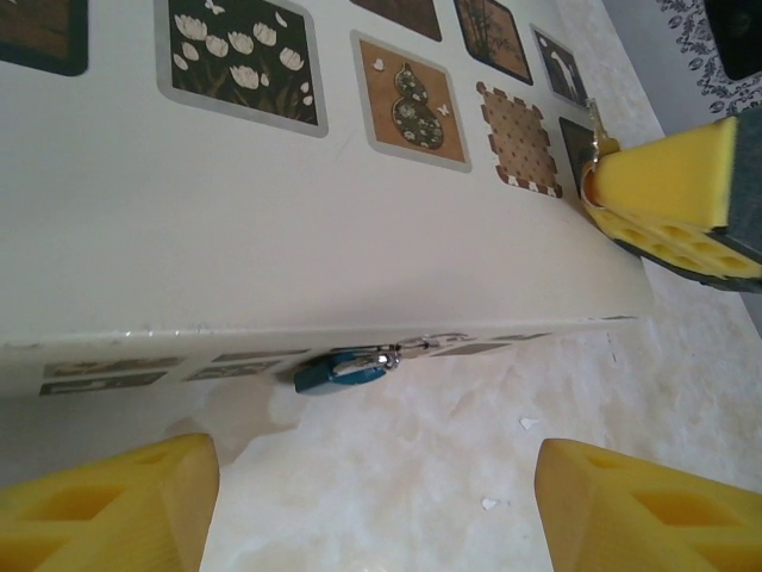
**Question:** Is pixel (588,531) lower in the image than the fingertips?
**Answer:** yes

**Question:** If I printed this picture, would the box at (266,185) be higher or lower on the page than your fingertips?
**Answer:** higher

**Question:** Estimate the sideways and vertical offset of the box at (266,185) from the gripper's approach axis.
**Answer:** left by 2.4 centimeters and up by 4.8 centimeters

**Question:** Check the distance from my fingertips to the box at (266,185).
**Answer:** 6.2 centimeters

